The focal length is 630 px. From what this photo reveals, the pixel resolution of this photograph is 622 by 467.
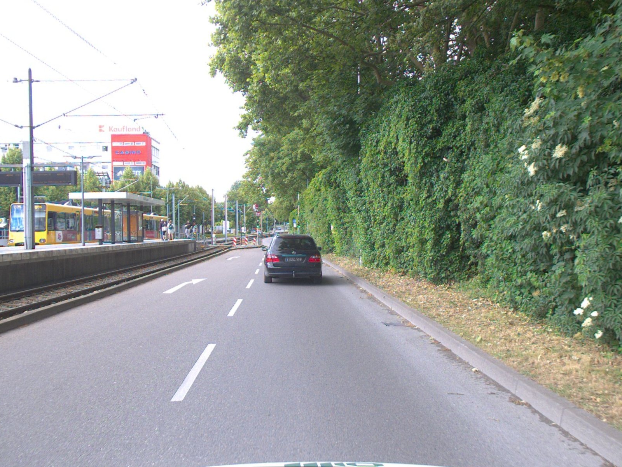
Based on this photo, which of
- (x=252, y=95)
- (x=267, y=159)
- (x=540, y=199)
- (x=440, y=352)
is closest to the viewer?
(x=540, y=199)

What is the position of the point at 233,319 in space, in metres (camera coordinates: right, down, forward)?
(-1.39, 1.47, 11.30)

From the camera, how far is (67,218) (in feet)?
141

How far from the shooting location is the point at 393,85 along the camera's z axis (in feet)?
59.3

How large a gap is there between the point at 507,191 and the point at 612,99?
264cm

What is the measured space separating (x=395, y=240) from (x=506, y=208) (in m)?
9.01

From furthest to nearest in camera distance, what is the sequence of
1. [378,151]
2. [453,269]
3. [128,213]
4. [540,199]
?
[128,213], [378,151], [453,269], [540,199]

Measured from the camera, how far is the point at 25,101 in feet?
78.7

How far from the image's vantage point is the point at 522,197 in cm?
867

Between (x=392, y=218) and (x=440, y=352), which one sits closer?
(x=440, y=352)

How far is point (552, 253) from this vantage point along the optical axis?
8.47 m

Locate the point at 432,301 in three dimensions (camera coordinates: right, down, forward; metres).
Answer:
(2.40, 1.28, 12.43)

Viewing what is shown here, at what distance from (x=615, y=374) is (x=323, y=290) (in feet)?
37.5

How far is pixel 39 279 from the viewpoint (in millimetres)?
20805

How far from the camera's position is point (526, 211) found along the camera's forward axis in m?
8.64

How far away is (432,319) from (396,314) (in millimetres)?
1791

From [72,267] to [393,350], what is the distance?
18698 mm

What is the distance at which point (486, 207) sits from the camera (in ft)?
33.7

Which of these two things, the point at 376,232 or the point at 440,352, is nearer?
the point at 440,352

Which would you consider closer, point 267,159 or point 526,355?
point 526,355

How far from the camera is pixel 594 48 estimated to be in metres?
5.78

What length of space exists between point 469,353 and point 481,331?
113cm

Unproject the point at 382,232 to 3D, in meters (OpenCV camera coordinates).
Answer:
(2.27, -0.04, 19.92)
